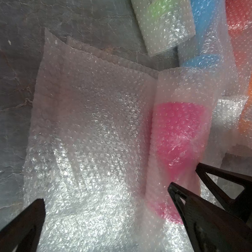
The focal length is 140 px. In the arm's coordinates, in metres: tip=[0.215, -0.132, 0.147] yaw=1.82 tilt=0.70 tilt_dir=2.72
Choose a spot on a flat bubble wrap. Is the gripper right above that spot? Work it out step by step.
Flat bubble wrap: pixel (89, 129)
Going straight down, the gripper lands at: (73, 165)
Error right in the image ≈ 0.025 m
Error up in the image ≈ 0.048 m
Image right, in the arm's axes = (cos(yaw), sin(yaw)) = (cos(1.82), sin(1.82)) = (-0.247, 0.969)
Image up, in the arm's axes = (-sin(yaw), cos(yaw)) = (-0.969, -0.247)
Move = error right × image right + error up × image up = 0.025 × (-0.247, 0.969) + 0.048 × (-0.969, -0.247) = (-0.053, 0.012) m
Target = tip + move = (0.215, -0.132) + (-0.053, 0.012) = (0.162, -0.120) m
Distance to move = √((-0.053)² + 0.012²) = 0.054 m
Lined up (within 0.02 m)? 0.054 ≥ 0.02, so no
